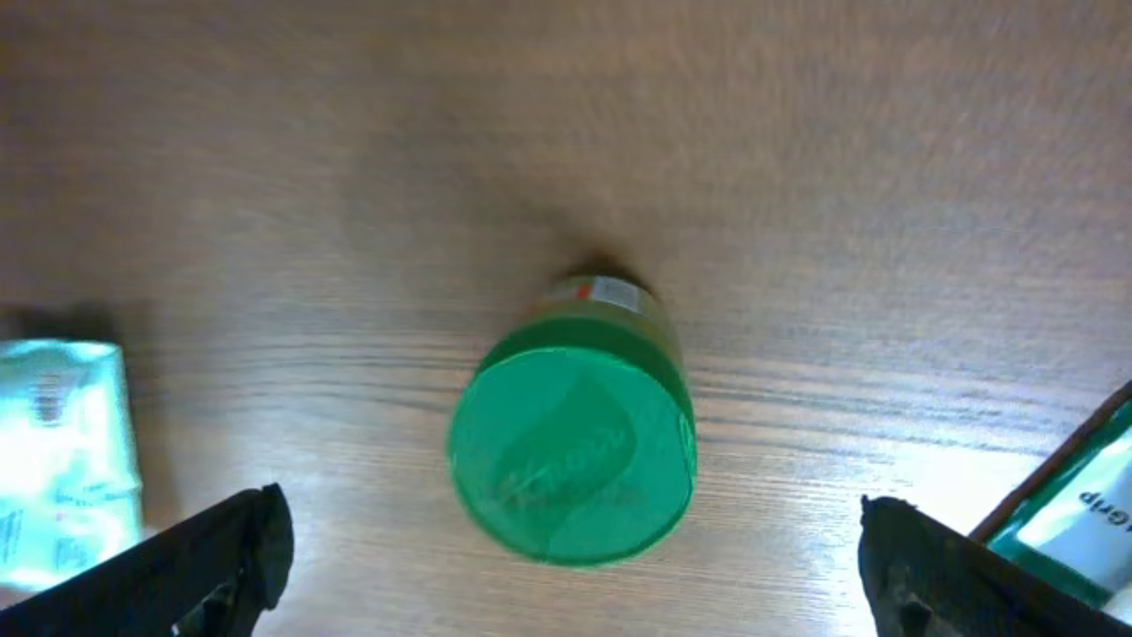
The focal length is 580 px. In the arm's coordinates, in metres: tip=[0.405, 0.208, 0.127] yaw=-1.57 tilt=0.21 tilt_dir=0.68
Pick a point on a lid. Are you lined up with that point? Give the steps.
Lid: at (568, 448)
Going straight down, the gripper lands at: (588, 403)
Error right in the image ~ -0.004 m
Error up in the image ~ -0.013 m
Image right, in the arm's axes = (cos(yaw), sin(yaw)) = (cos(-1.57), sin(-1.57)) = (0.001, -1.000)
Image up, in the arm's axes = (-sin(yaw), cos(yaw)) = (1.000, 0.001)
Move = error right * image right + error up * image up = -0.004 * (0.001, -1.000) + (-0.013) * (1.000, 0.001) = (-0.013, 0.004) m
Goal = tip + move = (0.405, 0.208) + (-0.013, 0.004) = (0.392, 0.212) m
Length of the move = sqrt((-0.013)**2 + 0.004**2) = 0.014 m
Lined up (within 0.02 m)? 0.014 < 0.02, so yes
